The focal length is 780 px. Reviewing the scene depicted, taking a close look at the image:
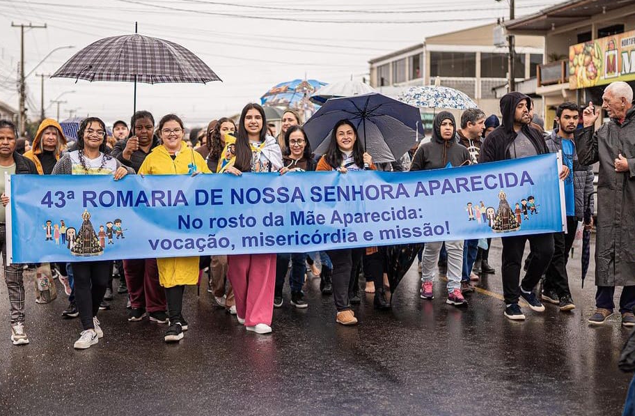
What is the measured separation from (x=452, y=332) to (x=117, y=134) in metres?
6.16

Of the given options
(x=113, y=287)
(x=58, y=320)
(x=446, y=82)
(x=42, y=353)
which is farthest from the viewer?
(x=446, y=82)

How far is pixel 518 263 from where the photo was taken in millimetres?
7373

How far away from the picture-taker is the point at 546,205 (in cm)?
753

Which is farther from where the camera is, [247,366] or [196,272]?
[196,272]

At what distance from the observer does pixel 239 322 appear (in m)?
7.46

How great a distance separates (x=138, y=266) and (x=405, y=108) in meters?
3.28

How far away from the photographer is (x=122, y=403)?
500 centimetres

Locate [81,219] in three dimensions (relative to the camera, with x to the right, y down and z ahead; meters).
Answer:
(-2.03, 0.09, 6.73)

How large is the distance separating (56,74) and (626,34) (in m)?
19.8

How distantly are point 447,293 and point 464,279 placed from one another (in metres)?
0.29

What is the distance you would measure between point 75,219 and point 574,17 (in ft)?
95.9

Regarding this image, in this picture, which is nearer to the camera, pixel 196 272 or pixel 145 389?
pixel 145 389

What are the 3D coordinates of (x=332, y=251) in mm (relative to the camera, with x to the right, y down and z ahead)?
(142, 408, 7402)

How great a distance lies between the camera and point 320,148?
8467 millimetres

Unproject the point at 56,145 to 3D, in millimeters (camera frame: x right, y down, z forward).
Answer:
(-2697, -649, 8110)

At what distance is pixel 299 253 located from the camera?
829cm

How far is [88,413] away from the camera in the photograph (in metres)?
4.80

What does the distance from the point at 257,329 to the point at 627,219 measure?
11.0 ft

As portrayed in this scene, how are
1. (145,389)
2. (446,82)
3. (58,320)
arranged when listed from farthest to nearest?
(446,82) > (58,320) > (145,389)

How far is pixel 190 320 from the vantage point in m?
7.65

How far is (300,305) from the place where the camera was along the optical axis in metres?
8.24
